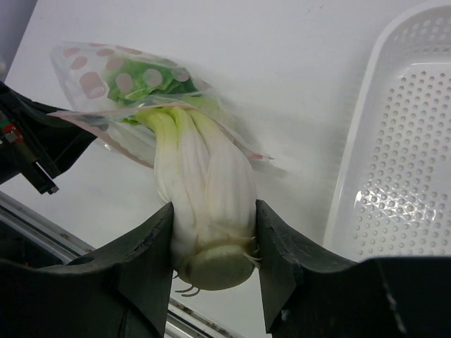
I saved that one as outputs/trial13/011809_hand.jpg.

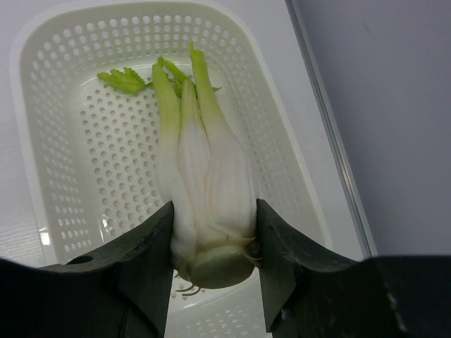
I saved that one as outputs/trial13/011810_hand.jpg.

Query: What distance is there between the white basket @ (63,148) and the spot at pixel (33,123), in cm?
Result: roughly 4.9 cm
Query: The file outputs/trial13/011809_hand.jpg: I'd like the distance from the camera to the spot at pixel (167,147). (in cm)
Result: roughly 15.2 cm
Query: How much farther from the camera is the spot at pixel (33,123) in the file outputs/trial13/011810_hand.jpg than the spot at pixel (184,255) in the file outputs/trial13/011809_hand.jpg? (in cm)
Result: 11.1 cm
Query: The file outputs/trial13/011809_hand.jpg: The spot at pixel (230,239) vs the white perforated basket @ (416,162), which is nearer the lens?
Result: the spot at pixel (230,239)
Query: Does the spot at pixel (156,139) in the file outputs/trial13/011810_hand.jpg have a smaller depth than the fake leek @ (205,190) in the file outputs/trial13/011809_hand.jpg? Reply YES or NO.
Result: NO
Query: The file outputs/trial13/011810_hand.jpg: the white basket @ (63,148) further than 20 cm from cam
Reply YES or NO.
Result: YES
